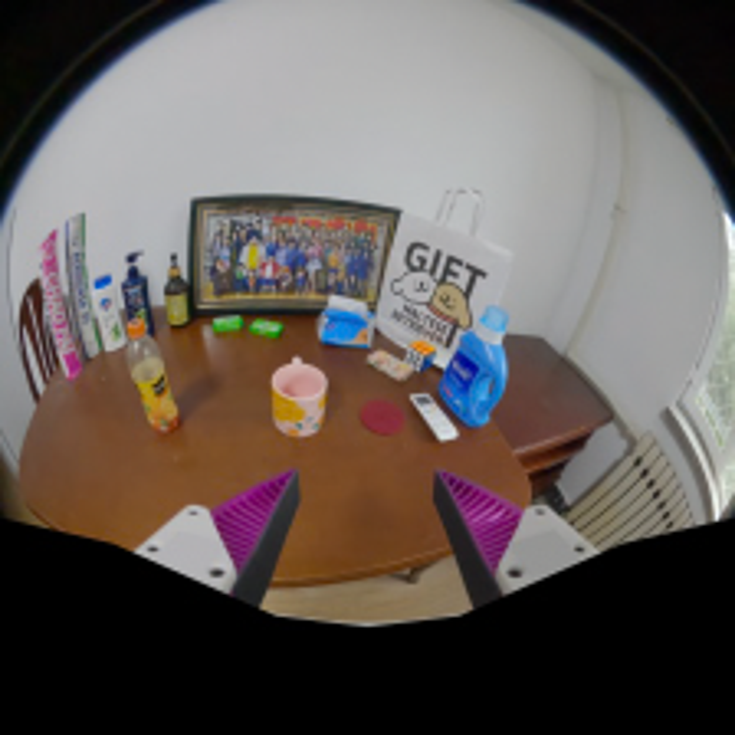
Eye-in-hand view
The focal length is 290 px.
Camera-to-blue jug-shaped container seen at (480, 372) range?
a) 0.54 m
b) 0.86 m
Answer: a
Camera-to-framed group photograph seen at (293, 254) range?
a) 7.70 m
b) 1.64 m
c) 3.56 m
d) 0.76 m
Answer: d
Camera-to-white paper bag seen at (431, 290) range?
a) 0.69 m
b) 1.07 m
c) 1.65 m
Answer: a
